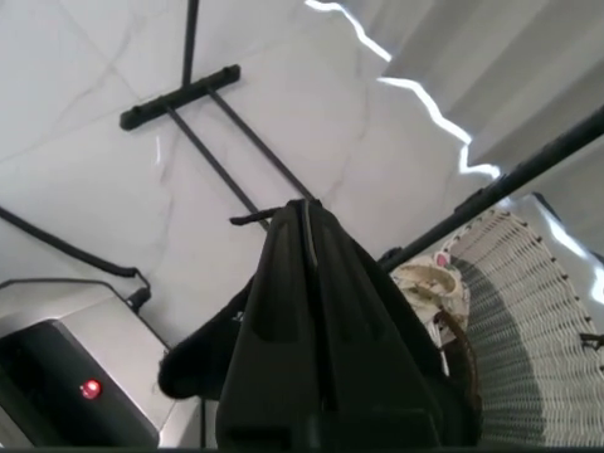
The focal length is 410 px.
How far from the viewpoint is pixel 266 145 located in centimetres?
118.0

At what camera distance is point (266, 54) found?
1.345m

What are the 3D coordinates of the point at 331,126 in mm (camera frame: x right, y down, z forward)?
(90, -320, 1310)

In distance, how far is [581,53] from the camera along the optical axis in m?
1.094

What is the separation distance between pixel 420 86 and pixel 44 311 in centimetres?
136.0

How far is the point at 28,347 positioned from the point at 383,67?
54.36 inches

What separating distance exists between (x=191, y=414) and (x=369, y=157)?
0.939 m

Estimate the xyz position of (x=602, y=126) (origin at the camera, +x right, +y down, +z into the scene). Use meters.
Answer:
(0.344, -0.115, 0.495)

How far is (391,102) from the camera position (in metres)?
1.437

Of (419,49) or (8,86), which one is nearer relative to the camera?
(8,86)

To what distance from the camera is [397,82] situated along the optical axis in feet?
4.845

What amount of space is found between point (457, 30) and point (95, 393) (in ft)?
4.485

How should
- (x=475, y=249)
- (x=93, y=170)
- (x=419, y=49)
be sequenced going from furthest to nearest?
(x=419, y=49)
(x=93, y=170)
(x=475, y=249)

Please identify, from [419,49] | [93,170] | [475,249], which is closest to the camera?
[475,249]

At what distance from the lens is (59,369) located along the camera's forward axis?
0.586 meters

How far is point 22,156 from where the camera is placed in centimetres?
93.4

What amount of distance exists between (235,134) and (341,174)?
33.8 cm

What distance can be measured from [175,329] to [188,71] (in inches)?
26.39

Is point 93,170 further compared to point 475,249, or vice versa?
point 93,170

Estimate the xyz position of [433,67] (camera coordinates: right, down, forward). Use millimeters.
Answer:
(441, -541, 1416)

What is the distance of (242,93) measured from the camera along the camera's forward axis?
4.098ft

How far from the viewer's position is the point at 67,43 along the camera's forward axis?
3.621 ft
